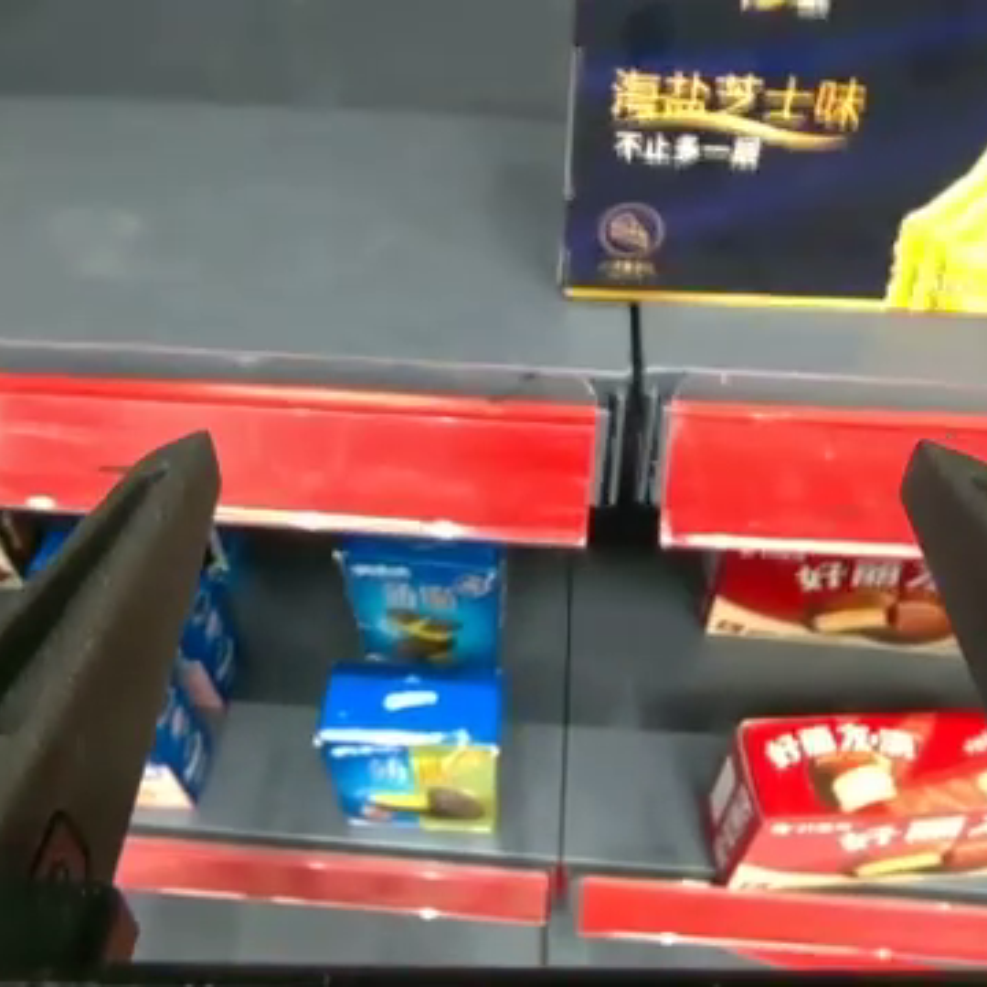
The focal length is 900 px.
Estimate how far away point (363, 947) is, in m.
0.60
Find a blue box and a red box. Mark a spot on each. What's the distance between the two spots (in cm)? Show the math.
Blue box: pixel (407, 741), depth ≈ 47.2 cm
Red box: pixel (851, 796), depth ≈ 46.8 cm
Gap in the image plane ≈ 23.4 cm
Depth gap = 47.2 − 46.8 = 0.4 cm
Distance = √(gap in the image plane² + depth gap²) = √(23.4² + 0.4²) = 23.4 cm
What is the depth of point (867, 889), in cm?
53.1
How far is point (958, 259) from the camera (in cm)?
24.1
